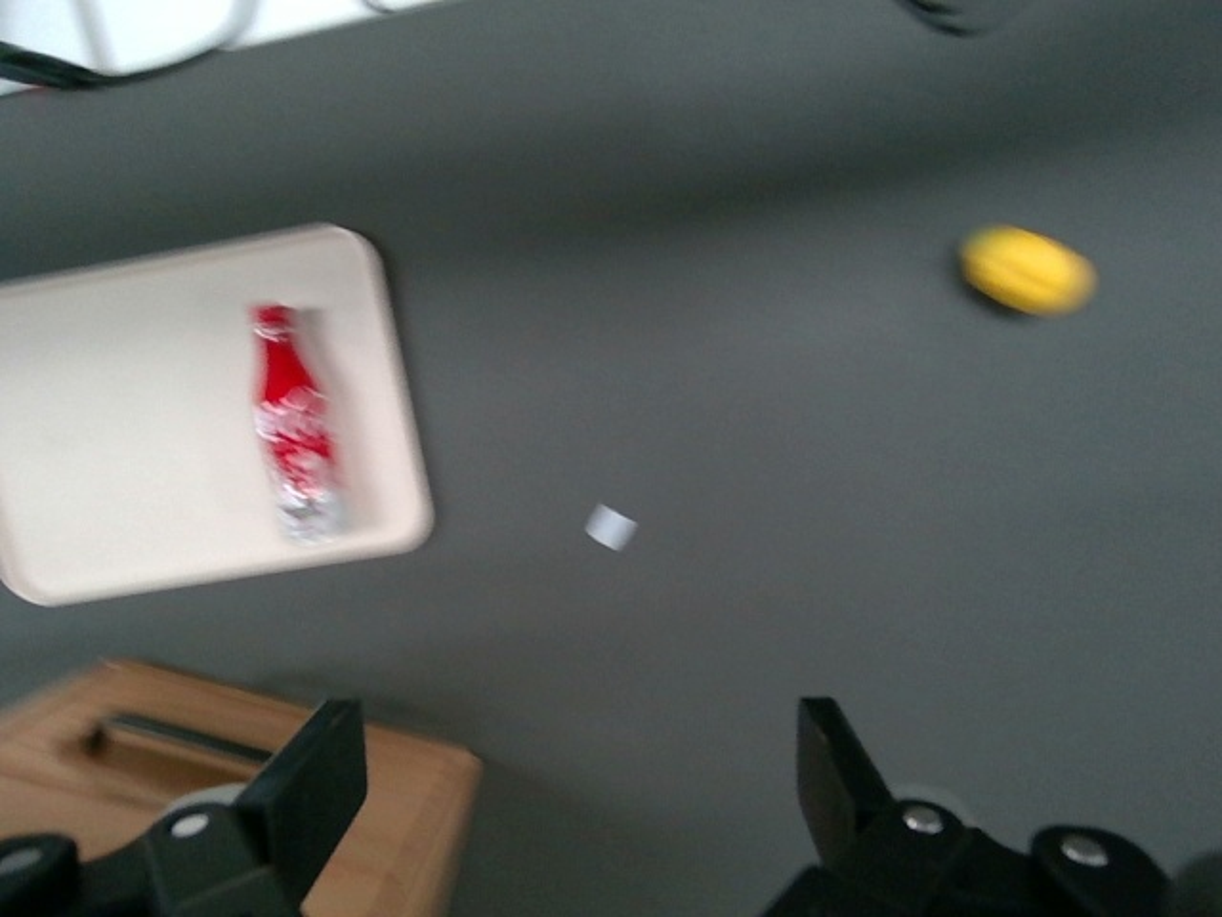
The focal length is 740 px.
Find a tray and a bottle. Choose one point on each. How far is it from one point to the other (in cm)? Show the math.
Tray: at (136, 442), depth ≈ 62.4 cm
Bottle: at (294, 425), depth ≈ 57.1 cm
Difference in the image plane ≈ 16.1 cm
Depth difference = 62.4 − 57.1 = 5.3 cm
Distance = √(difference in the image plane² + depth difference²) = √(16.1² + 5.3²) = 16.9 cm
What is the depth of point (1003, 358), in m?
0.585
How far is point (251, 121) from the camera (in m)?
0.586
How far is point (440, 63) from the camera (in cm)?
56.6
